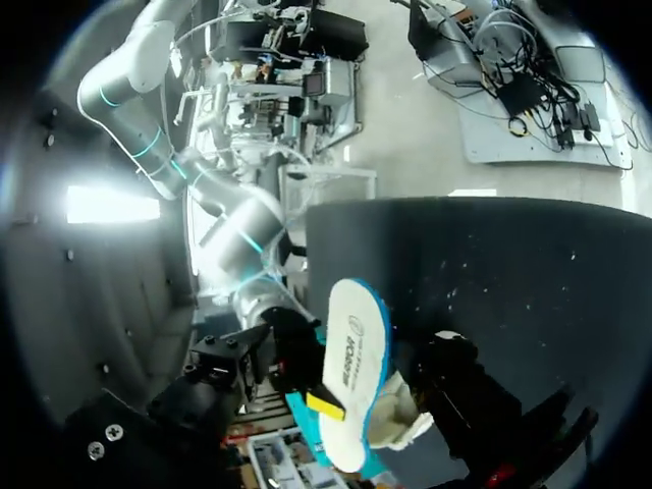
**Depth-wise, which is further back, pixel (336, 103) or the insole at (351, 357)?**
pixel (336, 103)

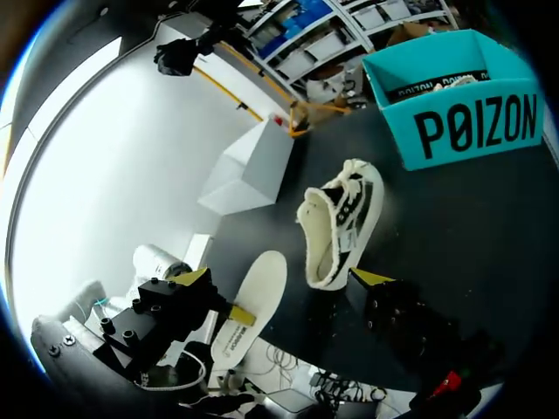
**Depth-wise, which is further back, pixel (307, 68) or the shoe at (342, 219)?**
pixel (307, 68)

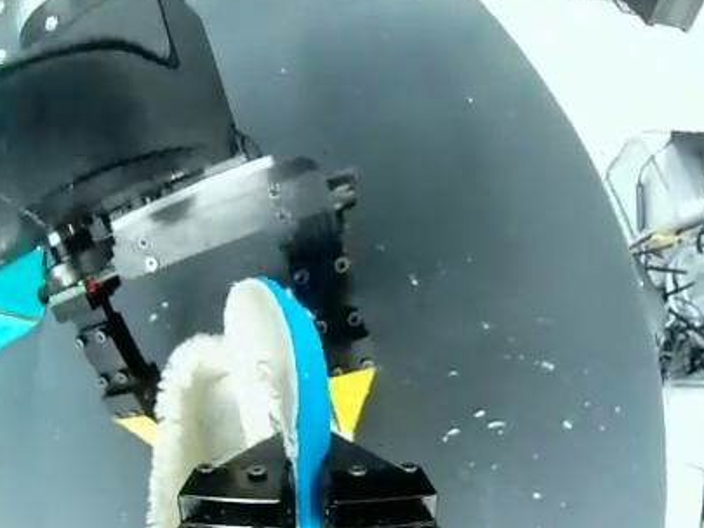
**Depth-wise, which is further back, the fleecy shoe at (183, 424) or the black table at (522, 224)?**
black table

